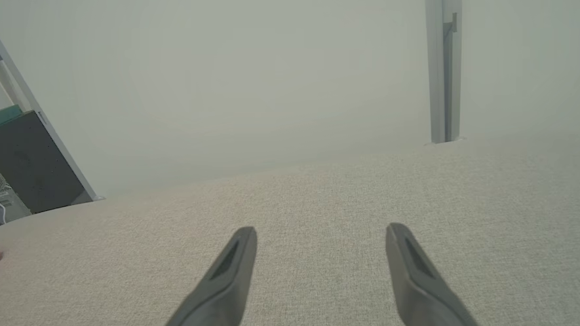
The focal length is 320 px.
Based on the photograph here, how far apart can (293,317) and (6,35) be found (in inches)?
38.62

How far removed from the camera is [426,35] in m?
0.673

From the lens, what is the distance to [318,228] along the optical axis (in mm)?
323

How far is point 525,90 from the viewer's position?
26.75 inches

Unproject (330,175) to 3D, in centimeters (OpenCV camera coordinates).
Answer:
(5.5, 1.8, 44.0)

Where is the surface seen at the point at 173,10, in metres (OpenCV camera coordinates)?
(-0.242, -0.315, 0.741)

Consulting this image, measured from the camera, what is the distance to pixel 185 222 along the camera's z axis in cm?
41.1

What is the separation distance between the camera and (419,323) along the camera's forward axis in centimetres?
7.4

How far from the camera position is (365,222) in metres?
0.315

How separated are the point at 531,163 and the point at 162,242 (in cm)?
43.4

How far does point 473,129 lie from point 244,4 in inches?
22.42

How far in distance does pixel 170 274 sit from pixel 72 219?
1.035 ft

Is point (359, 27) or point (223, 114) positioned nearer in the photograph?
point (359, 27)

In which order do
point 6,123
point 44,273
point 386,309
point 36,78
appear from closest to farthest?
point 386,309 < point 44,273 < point 36,78 < point 6,123

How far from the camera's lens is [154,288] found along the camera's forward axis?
30.4 cm

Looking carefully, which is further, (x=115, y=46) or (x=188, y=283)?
(x=115, y=46)

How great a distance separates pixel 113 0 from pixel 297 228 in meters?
0.697

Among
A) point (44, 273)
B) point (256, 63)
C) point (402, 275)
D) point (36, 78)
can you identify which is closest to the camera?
point (402, 275)

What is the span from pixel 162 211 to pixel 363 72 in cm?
50.2

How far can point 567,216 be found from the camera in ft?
0.848

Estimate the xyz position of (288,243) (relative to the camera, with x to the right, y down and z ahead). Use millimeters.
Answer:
(-2, 79, 313)

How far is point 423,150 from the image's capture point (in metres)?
0.456

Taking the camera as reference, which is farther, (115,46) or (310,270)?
(115,46)
